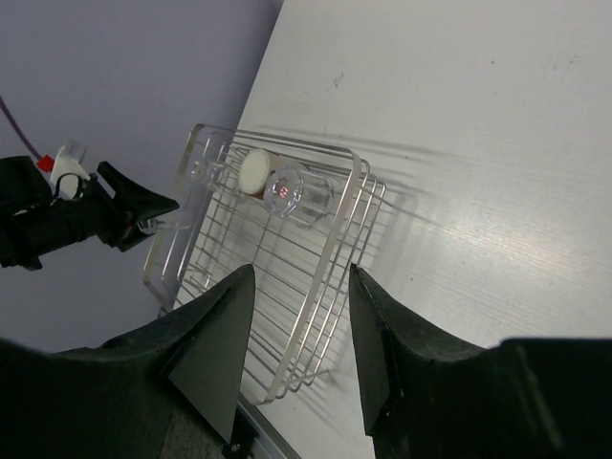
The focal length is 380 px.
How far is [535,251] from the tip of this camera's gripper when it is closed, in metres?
0.306

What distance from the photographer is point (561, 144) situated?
36.6cm

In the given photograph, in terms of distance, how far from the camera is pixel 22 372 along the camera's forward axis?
38mm

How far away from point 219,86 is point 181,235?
326 millimetres

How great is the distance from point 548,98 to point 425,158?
14.1 centimetres

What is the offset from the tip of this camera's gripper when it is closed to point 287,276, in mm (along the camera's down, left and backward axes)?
(59, 36, -438)

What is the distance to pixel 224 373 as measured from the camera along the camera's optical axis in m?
0.102

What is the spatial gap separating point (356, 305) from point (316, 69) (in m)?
0.608

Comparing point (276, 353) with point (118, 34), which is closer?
point (276, 353)

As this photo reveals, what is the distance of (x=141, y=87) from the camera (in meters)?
0.681

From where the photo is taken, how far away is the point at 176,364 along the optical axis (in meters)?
0.068

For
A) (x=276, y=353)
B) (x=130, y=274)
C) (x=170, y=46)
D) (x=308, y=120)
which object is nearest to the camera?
(x=276, y=353)

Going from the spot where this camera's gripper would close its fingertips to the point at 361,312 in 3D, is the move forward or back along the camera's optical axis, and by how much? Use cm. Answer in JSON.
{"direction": "back", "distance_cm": 4.4}

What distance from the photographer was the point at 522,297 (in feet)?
1.182

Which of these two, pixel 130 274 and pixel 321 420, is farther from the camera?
pixel 130 274

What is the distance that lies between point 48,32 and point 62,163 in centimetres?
22.6

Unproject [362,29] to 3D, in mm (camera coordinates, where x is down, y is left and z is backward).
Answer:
(-314, -78, -591)

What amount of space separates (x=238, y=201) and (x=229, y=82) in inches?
10.55

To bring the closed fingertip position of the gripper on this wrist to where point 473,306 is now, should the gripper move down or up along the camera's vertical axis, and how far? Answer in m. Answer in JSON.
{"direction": "down", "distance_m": 0.064}

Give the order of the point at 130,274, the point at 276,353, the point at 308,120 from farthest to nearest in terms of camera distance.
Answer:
the point at 130,274, the point at 308,120, the point at 276,353

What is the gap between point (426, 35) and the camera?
50.3cm

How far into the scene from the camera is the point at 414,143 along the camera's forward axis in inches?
18.95

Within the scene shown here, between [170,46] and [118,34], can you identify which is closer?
[118,34]

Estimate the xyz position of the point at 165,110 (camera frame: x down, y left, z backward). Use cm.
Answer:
(-22.6, 28.6, -72.2)

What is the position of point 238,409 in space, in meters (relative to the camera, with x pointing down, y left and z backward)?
(0.289, 0.119, -0.590)

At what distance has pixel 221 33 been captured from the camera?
2.470ft

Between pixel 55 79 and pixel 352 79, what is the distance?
476mm
